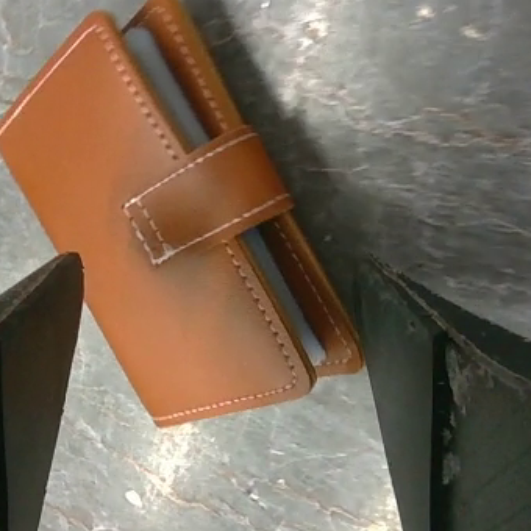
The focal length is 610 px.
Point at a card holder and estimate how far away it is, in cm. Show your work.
Location: (136, 161)
Edges: (68, 38), (276, 401)
Span in pixels = √((276 - 68)² + (401 - 38)²) = 418 px
Real span ≈ 10.4 cm
Distance = focal length · real span / span in pixels = 610 · 10.4 / 418 = 15.2 cm
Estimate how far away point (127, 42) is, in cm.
14.7
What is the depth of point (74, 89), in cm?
15.5
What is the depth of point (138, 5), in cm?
16.5
